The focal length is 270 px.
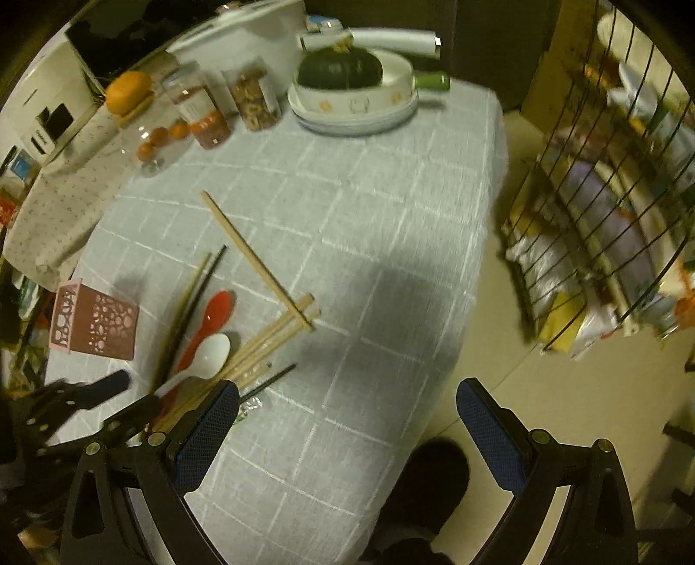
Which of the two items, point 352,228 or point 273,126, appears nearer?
point 352,228

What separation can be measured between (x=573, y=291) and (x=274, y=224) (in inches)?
16.77

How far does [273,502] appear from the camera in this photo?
7.37 inches

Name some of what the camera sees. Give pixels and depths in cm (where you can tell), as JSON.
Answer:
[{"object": "green squash", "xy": [339, 70]}, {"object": "dark shoe", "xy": [426, 478], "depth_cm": 34.8}, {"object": "wire rack", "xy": [608, 217]}]

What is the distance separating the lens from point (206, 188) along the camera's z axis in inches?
11.51

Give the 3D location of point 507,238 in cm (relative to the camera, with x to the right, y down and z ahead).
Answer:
(31.3, -13.3, 45.2)

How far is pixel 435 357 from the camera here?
0.212 m

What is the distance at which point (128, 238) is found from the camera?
0.292 metres

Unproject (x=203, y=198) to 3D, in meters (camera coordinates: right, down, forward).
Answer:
(-0.188, -0.138, 0.287)

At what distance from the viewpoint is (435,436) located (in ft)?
1.397

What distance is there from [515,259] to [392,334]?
0.347 m

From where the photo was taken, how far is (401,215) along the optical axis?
0.250 meters

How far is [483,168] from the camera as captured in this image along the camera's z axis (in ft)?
0.842

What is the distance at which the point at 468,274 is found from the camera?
0.745 feet

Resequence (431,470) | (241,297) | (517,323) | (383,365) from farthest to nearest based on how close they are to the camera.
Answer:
(517,323), (431,470), (241,297), (383,365)

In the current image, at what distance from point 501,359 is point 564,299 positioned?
177 mm

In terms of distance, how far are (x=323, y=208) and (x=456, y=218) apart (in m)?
0.135

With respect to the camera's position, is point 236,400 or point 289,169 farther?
point 289,169
